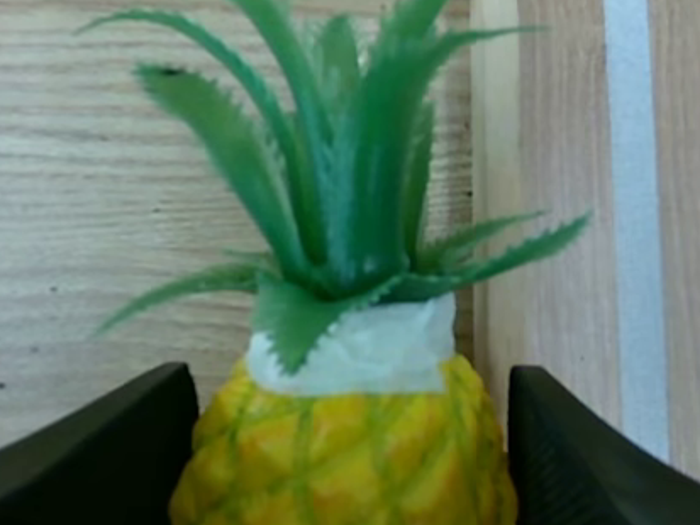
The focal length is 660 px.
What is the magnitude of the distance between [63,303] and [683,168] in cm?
15.0

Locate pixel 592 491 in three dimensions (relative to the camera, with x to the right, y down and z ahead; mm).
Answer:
(28, 26, 74)

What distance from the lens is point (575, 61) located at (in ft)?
0.518

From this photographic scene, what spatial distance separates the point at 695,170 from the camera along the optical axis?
0.515 feet

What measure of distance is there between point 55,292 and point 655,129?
0.146 meters

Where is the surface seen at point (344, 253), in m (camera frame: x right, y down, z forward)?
(-0.001, -0.001, 0.097)

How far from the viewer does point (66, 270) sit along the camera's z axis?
5.93 inches

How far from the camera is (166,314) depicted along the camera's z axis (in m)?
0.150

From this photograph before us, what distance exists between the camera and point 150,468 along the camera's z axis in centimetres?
10.7

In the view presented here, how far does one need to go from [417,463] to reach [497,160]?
0.226 feet

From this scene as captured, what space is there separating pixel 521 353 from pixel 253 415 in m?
0.061

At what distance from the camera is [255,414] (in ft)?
0.326

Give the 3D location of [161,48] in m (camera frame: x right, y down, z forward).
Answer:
(-0.042, -0.049, 0.151)

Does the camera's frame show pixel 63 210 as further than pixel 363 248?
Yes

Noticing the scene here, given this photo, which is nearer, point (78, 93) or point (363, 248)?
point (363, 248)

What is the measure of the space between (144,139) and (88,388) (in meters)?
0.056

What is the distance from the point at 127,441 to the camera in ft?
0.330

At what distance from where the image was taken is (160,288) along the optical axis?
0.491 ft

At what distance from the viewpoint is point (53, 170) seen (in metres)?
0.151

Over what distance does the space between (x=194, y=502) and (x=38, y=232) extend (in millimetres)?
78
